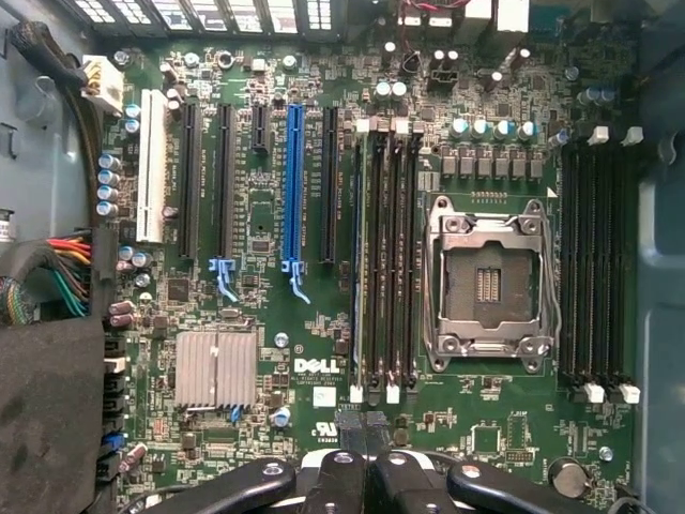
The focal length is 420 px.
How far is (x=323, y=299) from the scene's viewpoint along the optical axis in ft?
0.824

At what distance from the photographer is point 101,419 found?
0.221 m

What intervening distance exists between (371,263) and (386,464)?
160 mm

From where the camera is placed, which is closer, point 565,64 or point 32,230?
point 32,230

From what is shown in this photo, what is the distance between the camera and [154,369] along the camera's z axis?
0.815 ft

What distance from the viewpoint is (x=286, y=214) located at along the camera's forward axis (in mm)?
244

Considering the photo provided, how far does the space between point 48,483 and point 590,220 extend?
12.31 inches

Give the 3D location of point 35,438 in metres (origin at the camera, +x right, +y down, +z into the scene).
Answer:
(-0.128, 0.074, 0.175)

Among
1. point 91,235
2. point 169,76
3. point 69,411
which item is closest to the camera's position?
point 69,411

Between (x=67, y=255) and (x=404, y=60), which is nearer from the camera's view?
(x=67, y=255)

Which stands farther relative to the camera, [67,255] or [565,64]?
[565,64]

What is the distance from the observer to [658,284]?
0.239 metres

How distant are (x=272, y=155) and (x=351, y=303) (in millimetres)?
100

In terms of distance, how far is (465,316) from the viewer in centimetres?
24.9

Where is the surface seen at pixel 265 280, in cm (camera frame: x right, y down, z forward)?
(-4.5, 1.1, 25.1)

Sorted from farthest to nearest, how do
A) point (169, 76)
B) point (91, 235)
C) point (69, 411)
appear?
point (169, 76) > point (91, 235) > point (69, 411)

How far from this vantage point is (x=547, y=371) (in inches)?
9.94

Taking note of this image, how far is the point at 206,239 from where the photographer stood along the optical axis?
0.250 meters

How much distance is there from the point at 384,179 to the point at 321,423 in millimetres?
150

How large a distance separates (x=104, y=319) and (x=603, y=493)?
31.2 centimetres

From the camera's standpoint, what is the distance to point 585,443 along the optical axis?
0.828ft

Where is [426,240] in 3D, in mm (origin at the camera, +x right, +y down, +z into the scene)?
(50, -13, 248)

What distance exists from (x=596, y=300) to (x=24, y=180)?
31.6 centimetres
